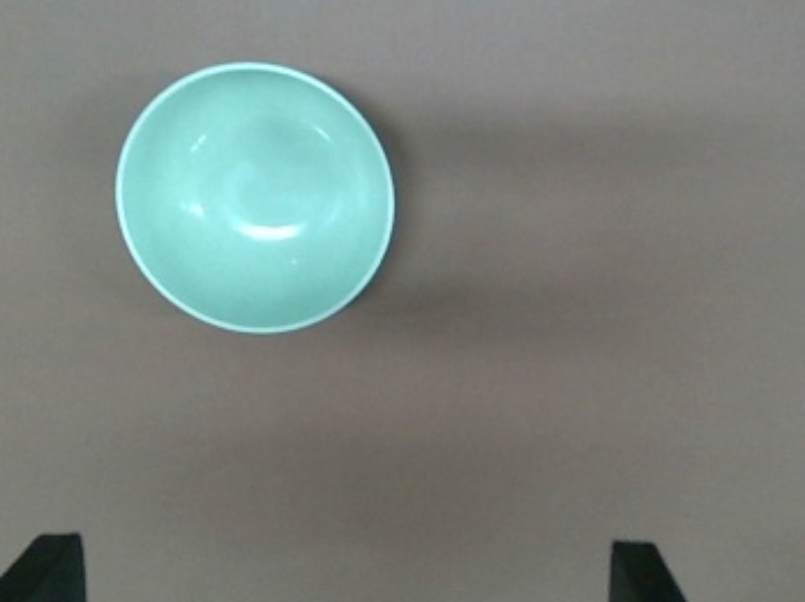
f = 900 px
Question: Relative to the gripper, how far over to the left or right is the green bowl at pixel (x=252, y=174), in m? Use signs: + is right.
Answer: -0.07

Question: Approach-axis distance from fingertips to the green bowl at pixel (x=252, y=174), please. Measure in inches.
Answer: 13

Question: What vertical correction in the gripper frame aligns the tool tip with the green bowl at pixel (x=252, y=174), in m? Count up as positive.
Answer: 0.05

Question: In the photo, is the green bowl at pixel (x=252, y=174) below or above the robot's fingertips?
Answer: above

